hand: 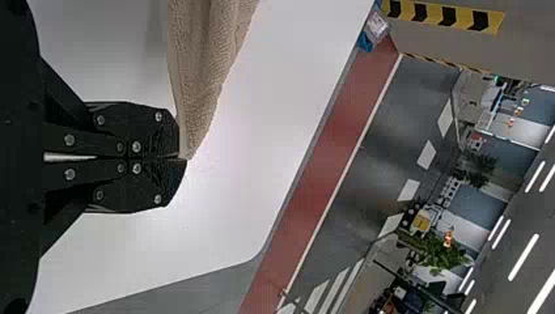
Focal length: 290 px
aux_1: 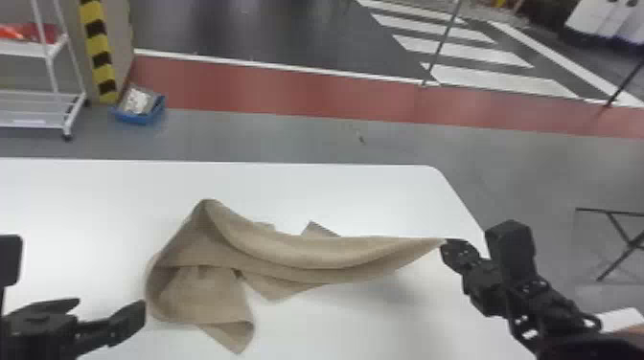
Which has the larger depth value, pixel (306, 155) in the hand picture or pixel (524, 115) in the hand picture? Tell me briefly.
Pixel (524, 115) in the hand picture.
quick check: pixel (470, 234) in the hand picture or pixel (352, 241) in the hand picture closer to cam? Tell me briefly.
The closer one is pixel (352, 241) in the hand picture.
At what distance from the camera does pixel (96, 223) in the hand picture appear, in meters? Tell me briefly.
It's roughly 0.29 m from the lens.
